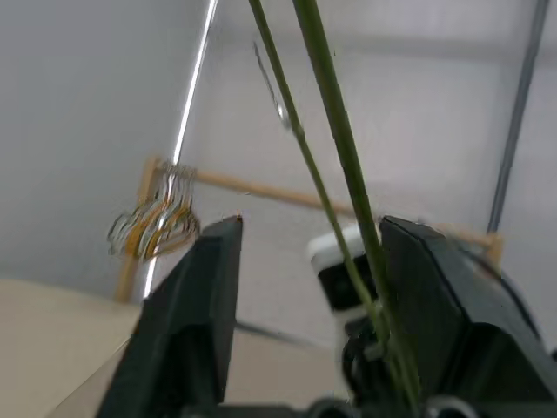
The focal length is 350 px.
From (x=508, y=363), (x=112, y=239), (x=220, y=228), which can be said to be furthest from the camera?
(x=112, y=239)

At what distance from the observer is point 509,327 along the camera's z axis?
6.6 centimetres

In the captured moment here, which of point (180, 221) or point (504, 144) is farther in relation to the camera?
point (504, 144)

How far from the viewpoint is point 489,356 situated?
68mm

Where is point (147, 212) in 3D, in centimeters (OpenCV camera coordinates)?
(-25.6, 0.3, 67.7)

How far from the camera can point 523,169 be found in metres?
1.057

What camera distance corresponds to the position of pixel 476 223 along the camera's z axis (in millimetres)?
1096

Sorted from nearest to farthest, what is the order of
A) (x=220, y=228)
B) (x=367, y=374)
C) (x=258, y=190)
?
(x=220, y=228) → (x=367, y=374) → (x=258, y=190)

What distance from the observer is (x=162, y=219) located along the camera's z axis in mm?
689

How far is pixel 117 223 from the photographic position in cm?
64.2

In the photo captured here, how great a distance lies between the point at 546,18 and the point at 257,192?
3.559 ft

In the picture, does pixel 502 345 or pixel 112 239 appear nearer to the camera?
pixel 502 345

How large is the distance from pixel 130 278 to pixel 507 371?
0.779m

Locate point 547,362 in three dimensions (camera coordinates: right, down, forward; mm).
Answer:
(48, 27, 60)

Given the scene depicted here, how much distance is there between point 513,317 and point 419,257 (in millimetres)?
21

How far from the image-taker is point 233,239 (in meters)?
0.082

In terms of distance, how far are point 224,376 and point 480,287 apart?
0.192ft

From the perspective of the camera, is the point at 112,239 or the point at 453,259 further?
the point at 112,239

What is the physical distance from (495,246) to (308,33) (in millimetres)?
854

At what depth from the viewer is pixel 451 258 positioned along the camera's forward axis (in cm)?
7.5

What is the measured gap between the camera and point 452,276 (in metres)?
0.072

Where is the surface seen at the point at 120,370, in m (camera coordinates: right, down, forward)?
(-0.029, 0.029, 0.062)
